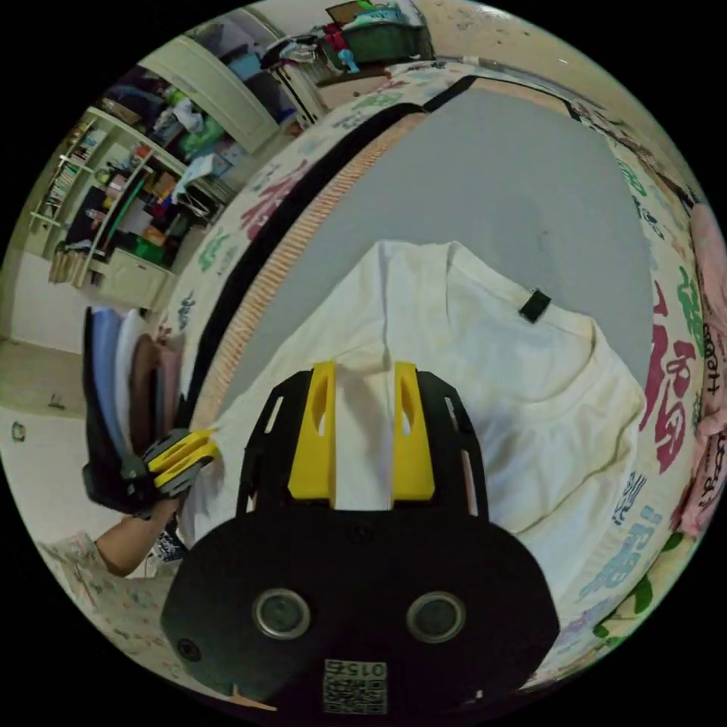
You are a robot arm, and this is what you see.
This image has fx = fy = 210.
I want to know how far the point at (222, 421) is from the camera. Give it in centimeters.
The depth is 32.8 cm.
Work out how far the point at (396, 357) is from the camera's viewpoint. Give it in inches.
Maybe 9.3 in.
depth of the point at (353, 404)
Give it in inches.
9.6 in.
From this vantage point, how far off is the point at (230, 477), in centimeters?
30.6 cm or so.
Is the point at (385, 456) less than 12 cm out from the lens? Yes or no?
No
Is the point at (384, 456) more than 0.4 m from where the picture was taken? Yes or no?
No
